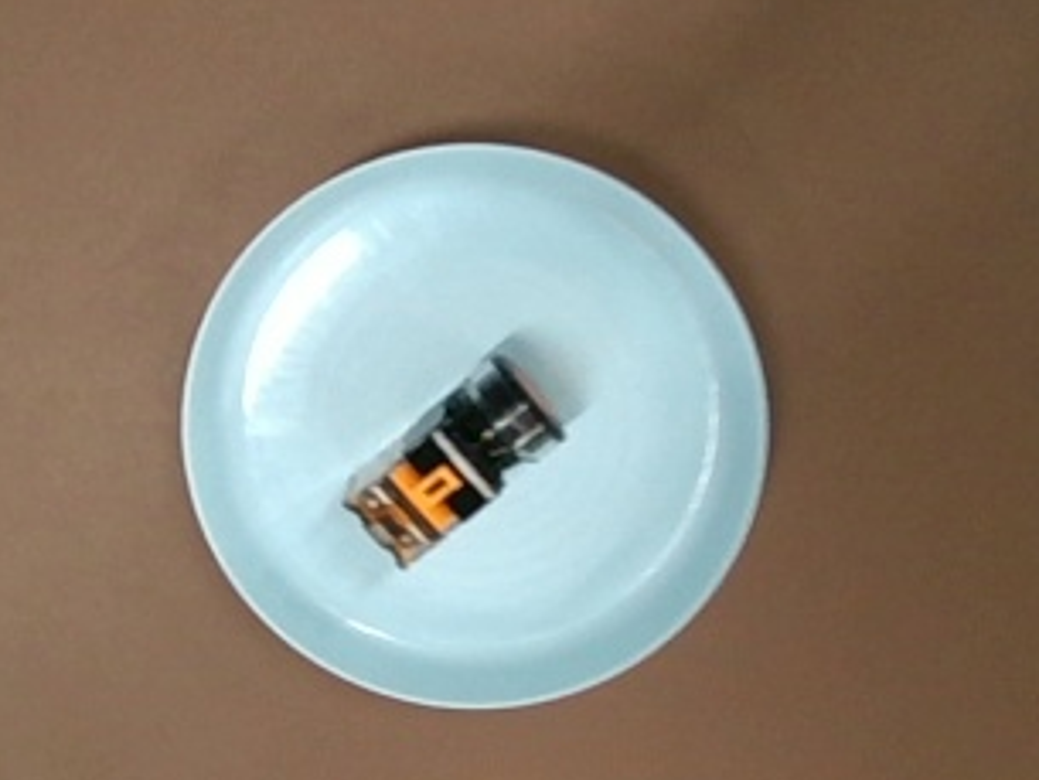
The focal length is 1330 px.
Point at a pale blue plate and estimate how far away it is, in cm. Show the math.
Pixel: (430, 257)
Edge pixels: (185, 427), (764, 427)
Apparent span = 764 - 185 = 579 px
Physical span: about 18.5 cm
Distance from the camera = focal length * physical span / apparent span = 1330 * 18.5 / 579 = 42.5 cm
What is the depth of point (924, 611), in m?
0.447
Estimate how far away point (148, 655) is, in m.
0.460
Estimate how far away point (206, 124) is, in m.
0.419
